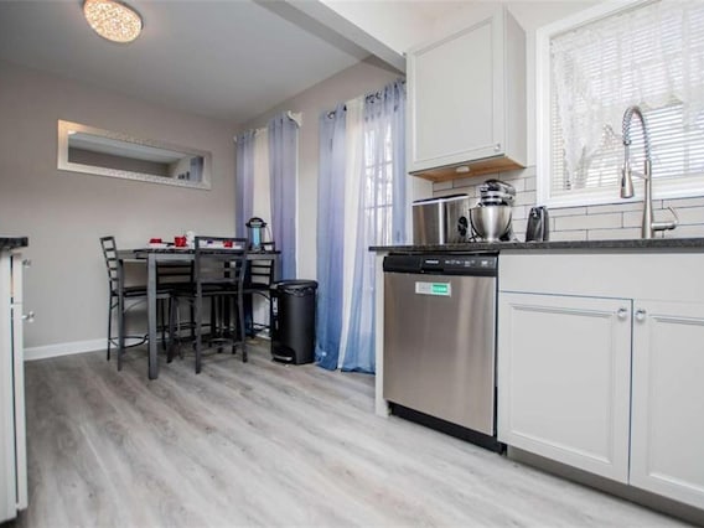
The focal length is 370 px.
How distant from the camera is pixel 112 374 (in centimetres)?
272

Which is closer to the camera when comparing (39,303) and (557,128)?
(557,128)

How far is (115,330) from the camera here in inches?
143

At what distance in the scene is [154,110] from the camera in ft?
12.5

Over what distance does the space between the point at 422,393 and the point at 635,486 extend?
0.83 m

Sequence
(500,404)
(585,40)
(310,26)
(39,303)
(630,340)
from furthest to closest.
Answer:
(39,303), (310,26), (585,40), (500,404), (630,340)

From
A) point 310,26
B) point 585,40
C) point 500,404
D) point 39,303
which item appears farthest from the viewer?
point 39,303

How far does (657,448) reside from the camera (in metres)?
1.15

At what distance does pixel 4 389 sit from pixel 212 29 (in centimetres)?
249

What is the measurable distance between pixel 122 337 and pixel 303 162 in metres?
2.07

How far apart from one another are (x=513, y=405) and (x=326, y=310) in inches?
72.8

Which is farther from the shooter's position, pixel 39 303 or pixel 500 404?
pixel 39 303

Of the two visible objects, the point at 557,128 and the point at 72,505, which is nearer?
the point at 72,505

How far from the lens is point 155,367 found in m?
2.61

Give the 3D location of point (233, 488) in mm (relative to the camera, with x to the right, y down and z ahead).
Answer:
(-426, 815, 1363)

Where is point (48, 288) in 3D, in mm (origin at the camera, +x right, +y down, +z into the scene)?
(-2569, 206, 3256)

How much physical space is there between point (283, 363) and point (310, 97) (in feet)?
7.83

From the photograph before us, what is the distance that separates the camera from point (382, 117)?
8.99ft

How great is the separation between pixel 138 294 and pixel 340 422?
6.87ft

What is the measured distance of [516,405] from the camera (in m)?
1.45

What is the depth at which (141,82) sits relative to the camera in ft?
11.1

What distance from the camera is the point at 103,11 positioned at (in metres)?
2.28

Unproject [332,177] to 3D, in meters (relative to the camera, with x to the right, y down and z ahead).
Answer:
(-0.15, -0.71, 3.09)
